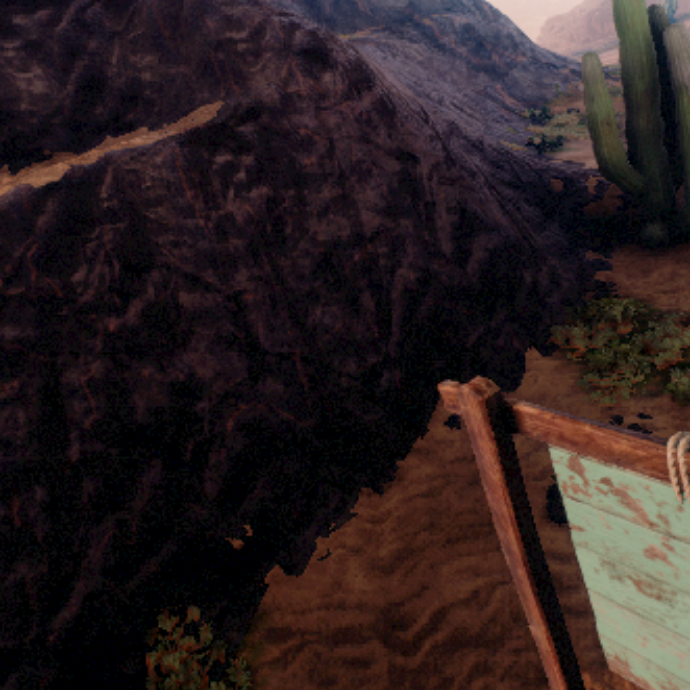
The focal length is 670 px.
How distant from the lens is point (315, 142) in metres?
7.96

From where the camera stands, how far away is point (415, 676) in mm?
4481

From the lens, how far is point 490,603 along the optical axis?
15.9ft

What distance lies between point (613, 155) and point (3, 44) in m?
8.57

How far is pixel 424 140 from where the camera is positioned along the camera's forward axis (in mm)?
8933

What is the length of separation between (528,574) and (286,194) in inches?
208

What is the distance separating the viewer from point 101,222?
6253 millimetres

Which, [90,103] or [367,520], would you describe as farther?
[90,103]

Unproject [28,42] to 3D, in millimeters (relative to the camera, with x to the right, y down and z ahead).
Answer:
(-4375, -4176, 8331)

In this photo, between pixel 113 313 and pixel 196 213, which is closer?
pixel 113 313

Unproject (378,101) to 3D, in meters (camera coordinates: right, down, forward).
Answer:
(0.41, -3.25, 8.62)

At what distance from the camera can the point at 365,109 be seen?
8.43 metres

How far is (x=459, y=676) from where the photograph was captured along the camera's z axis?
4.43 m

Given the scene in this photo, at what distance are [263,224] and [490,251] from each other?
315 centimetres

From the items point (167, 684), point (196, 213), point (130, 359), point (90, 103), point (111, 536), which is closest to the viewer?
point (167, 684)

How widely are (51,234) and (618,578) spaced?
533 cm

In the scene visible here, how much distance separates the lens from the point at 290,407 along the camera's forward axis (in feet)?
21.9

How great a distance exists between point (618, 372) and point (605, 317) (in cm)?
119

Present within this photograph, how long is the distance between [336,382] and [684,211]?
19.4 feet

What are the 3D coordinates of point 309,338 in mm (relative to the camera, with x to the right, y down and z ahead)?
(-416, -101, 7148)

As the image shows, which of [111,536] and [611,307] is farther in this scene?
[611,307]

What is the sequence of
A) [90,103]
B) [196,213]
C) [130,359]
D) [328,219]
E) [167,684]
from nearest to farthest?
[167,684], [130,359], [196,213], [328,219], [90,103]

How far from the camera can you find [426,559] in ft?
17.7
